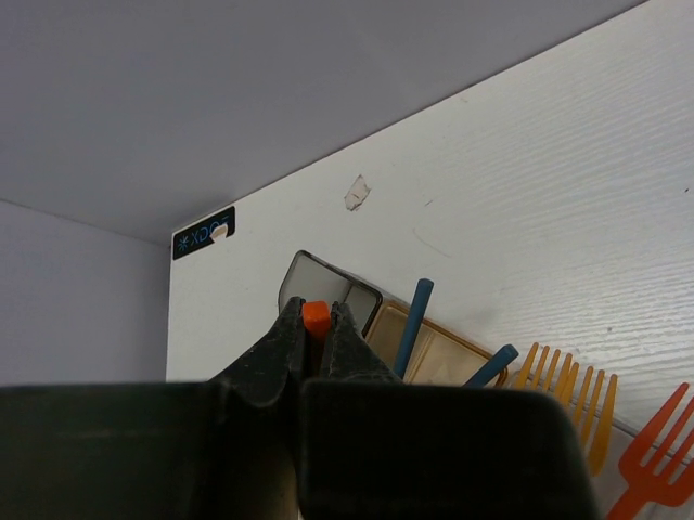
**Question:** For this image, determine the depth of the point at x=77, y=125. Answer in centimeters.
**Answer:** 33.6 cm.

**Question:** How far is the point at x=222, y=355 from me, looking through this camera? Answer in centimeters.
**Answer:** 41.7 cm.

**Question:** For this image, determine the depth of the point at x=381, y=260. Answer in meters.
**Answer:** 0.336 m.

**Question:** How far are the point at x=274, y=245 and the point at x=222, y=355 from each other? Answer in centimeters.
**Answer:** 12.0 cm.

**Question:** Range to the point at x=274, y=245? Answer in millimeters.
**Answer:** 411 mm.

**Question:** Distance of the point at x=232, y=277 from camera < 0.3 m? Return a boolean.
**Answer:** False

